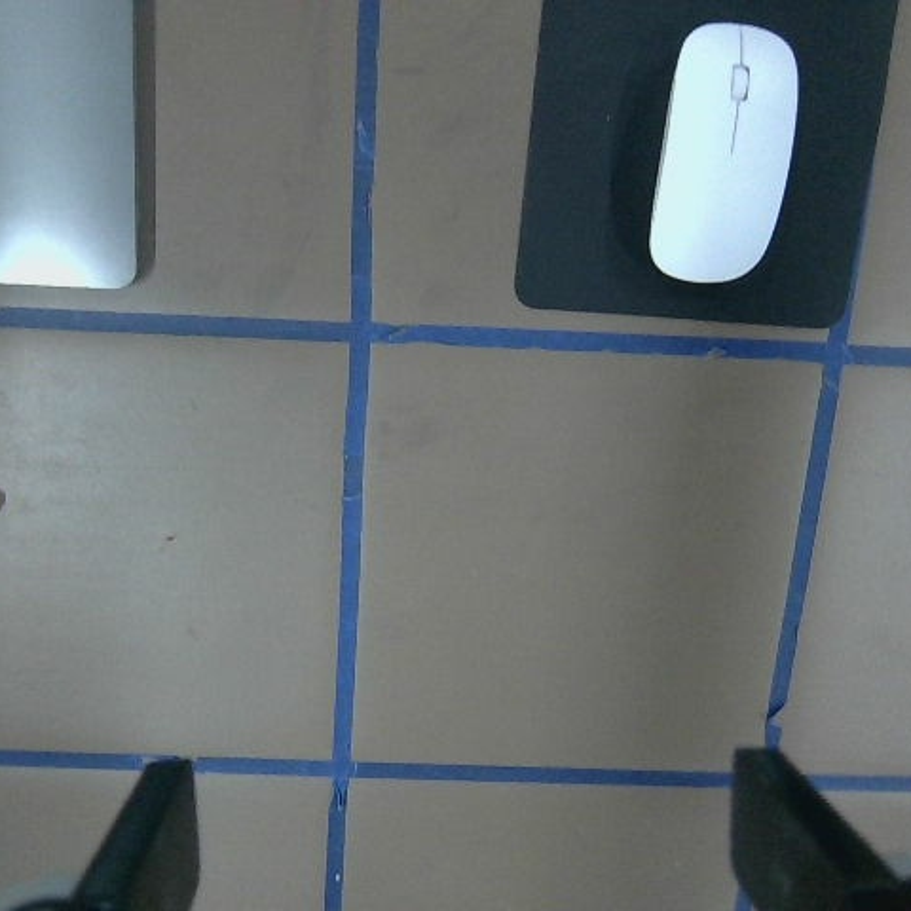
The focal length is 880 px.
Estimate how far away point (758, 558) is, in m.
0.469
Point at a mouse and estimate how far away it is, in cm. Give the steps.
Pixel: (733, 103)
Endpoints: (663, 144), (787, 164)
Size in the image = sqrt((787 - 663)^2 + (164 - 144)^2) = 126 px
Actual size ≈ 5.8 cm
Depth = focal length * actual size / size in the image = 880 * 5.8 / 126 = 40.5 cm
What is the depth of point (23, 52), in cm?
39.8
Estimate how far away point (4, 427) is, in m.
0.443
